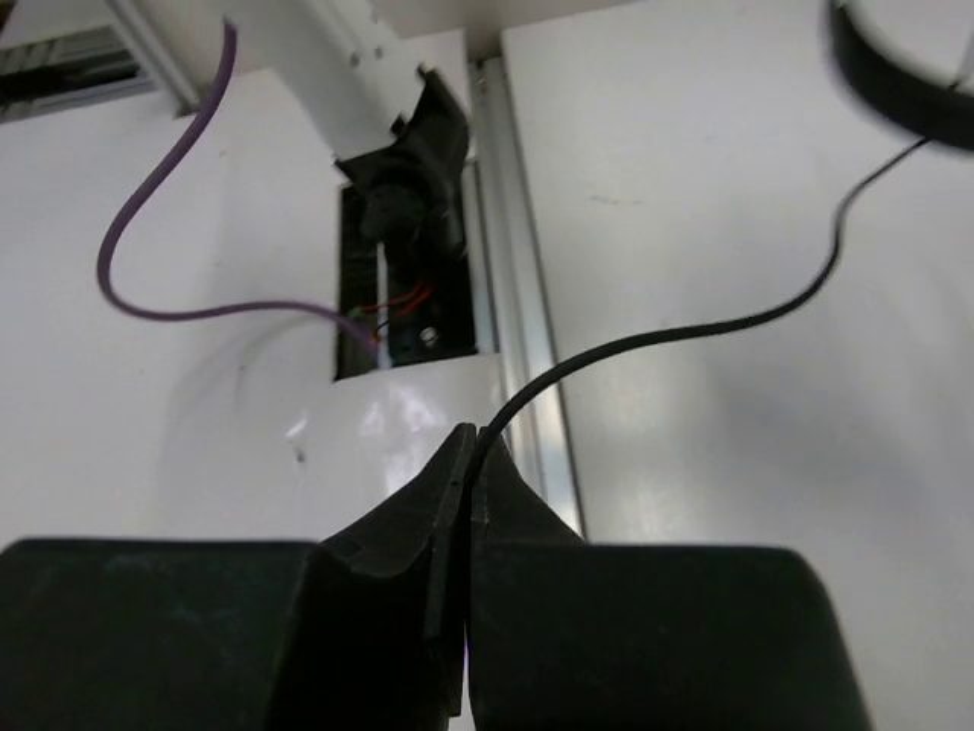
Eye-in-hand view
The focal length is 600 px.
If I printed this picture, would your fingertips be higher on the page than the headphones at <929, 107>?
No.
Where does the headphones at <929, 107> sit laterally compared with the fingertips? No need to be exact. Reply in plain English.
Looks like 150 mm to the right.
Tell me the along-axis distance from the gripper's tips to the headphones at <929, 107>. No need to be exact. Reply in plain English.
Estimated 114 mm.
